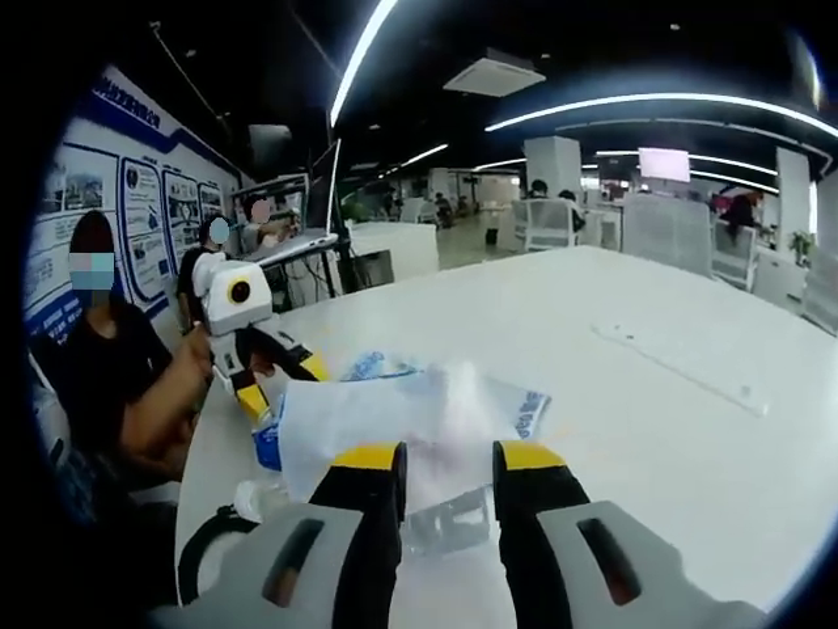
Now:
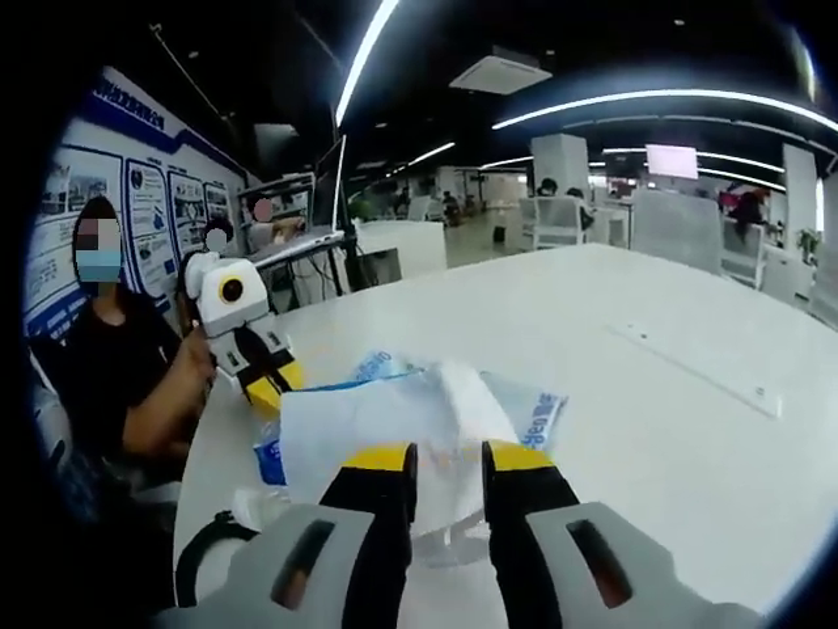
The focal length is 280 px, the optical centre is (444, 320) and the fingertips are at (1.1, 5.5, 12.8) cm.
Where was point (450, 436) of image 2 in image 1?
[442, 434]
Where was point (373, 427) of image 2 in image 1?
[366, 426]
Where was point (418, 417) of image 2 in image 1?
[410, 416]
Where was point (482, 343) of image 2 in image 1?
[472, 344]
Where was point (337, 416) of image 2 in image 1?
[332, 414]
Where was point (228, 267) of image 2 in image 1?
[238, 270]
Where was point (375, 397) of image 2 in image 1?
[369, 396]
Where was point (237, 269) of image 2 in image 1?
[246, 271]
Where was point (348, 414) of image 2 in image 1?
[343, 412]
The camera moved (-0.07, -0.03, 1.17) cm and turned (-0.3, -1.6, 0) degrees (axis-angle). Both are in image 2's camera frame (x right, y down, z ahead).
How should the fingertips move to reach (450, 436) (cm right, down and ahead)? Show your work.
In image 1: (442, 434)
Lens distortion: small
With the camera's turn undone = (442, 434) rotated by (0.3, 1.6, 0) degrees = (450, 432)
Shift in y = 432 − 436 = -4 px, too small to triangulate
Depth by eye ≈ 12.5 cm
Right of the camera ≈ 0.3 cm
Down from the camera ≈ 5.5 cm
From the fingertips = (right, down, depth) − fingertips = (0.3, 5.5, 12.5) − (1.1, 5.5, 12.8) = (-0.8, 0.0, -0.3) cm
Between the fingers? yes
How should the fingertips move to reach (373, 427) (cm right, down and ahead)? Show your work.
In image 1: (366, 426)
Lens distortion: small
With the camera's turn undone = (366, 426) rotated by (0.3, 1.6, 0) degrees = (375, 424)
Shift in y = 424 − 427 = -3 px, too small to triangulate
Depth by eye ≈ 13.6 cm
Right of the camera ≈ -3.7 cm
Down from the camera ≈ 5.7 cm
From the fingertips = (right, down, depth) − fingertips = (-3.7, 5.7, 13.6) − (1.1, 5.5, 12.8) = (-4.8, 0.2, 0.8) cm
Between the fingers? maybe
